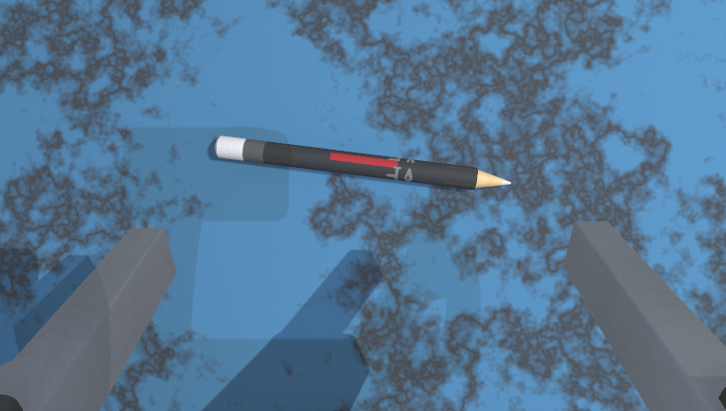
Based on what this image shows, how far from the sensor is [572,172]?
162mm

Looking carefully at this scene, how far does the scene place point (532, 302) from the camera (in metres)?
0.163

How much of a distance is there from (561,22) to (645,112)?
43 mm

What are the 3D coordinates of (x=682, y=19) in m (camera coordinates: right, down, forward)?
(0.113, -0.066, 0.160)

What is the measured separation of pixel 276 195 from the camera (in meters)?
0.169

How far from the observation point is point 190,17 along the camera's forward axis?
17.1 cm

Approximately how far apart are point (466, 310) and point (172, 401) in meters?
0.112

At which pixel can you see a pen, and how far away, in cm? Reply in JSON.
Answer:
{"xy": [355, 163], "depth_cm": 15.9}

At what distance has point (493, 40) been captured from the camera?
0.164 m

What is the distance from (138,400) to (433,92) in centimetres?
15.6

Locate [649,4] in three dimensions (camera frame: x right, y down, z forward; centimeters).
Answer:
(10.1, -7.1, 16.1)

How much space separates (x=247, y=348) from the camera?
6.69 inches

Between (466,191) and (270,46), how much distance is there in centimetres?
8.9

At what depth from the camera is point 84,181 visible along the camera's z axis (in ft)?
0.571

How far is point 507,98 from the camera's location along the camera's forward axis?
0.164 metres
